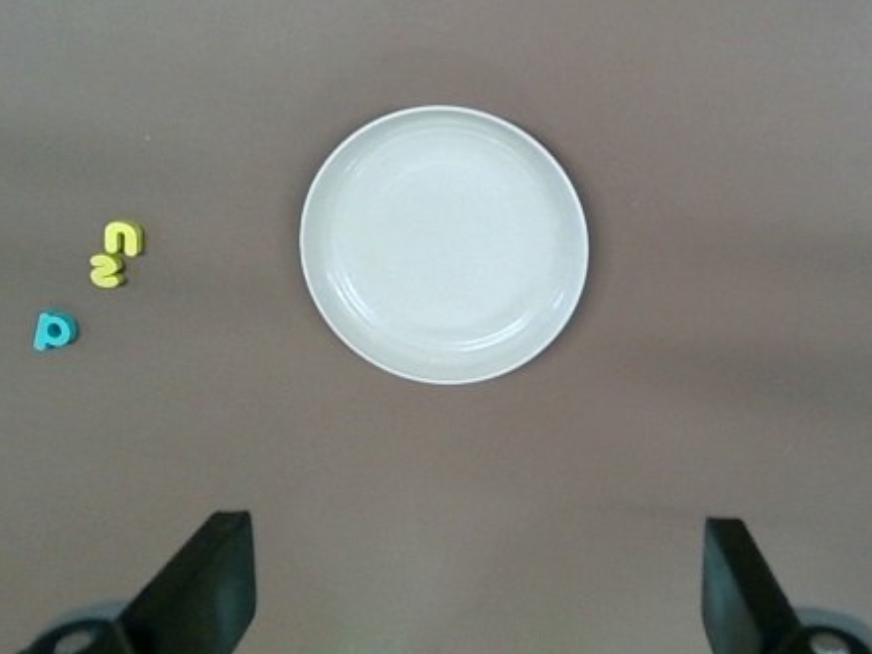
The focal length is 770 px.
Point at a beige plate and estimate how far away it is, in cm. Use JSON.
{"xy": [446, 246], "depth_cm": 54.9}
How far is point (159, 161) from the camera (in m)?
0.541
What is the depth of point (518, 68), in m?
0.518
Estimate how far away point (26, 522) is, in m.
0.626
